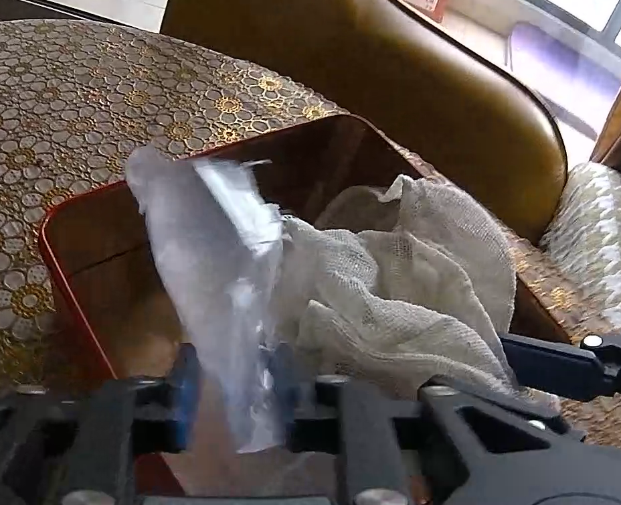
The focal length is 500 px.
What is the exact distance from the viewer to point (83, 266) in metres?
0.211

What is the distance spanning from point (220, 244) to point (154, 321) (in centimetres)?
11.4

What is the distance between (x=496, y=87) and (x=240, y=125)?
40.2 centimetres

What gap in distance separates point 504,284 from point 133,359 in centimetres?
16.3

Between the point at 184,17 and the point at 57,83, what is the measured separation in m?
0.388

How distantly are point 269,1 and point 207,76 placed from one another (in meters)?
0.292

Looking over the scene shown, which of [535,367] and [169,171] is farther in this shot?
[535,367]

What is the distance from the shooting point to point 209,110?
1.097 ft

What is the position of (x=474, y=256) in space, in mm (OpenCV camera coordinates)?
(68, 2, 199)

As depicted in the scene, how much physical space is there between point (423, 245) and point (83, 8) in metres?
1.569

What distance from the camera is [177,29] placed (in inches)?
25.66

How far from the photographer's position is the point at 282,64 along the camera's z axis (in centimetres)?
61.8

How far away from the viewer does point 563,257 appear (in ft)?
1.758

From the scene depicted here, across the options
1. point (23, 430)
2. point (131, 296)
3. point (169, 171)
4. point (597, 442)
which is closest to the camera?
point (23, 430)

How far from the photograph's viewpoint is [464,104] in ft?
1.904

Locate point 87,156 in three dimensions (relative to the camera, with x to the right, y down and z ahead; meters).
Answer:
(-0.134, -0.058, 0.278)

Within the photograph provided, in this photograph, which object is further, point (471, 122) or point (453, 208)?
point (471, 122)

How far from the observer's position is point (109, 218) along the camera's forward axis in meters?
0.200

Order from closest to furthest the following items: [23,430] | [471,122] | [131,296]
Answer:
[23,430], [131,296], [471,122]

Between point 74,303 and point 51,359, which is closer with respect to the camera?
point 74,303

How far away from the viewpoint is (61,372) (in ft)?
0.650

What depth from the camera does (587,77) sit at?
1.931 metres

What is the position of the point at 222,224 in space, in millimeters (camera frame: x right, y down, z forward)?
(-23, -7, 129)
